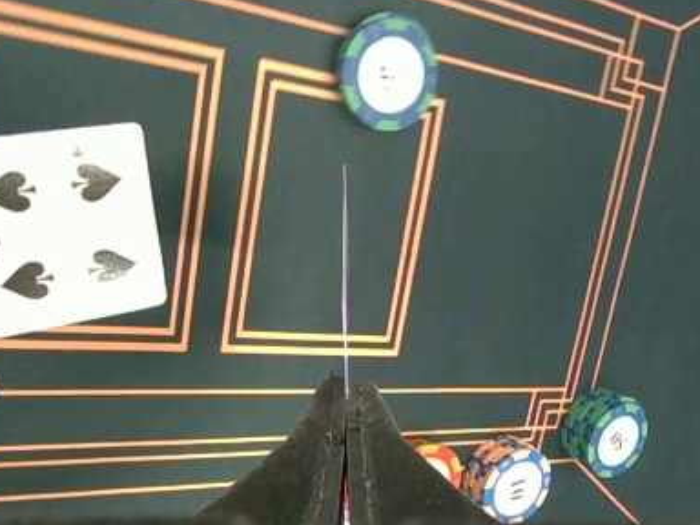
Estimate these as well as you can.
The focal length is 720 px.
What is the distance between the camera and the point at column 403, row 365?
~31.0 cm
What is the distance between the camera and the point at column 458, row 139?
~29.8 cm
What is the distance between the camera and the point at column 292, row 327?
~28.2 cm
What is the distance between the camera and the point at column 587, row 513?
~38.7 cm
What is the distance between the camera and the point at column 624, row 440?
~35.5 cm
What is the distance between the camera and the point at column 445, row 381?
~32.2 cm
How far is the point at column 449, row 513 from where the picture was taken?
~8.0 cm
What's the straight distance from the point at column 458, row 139 over to the point at column 292, row 327?
~10.3 cm
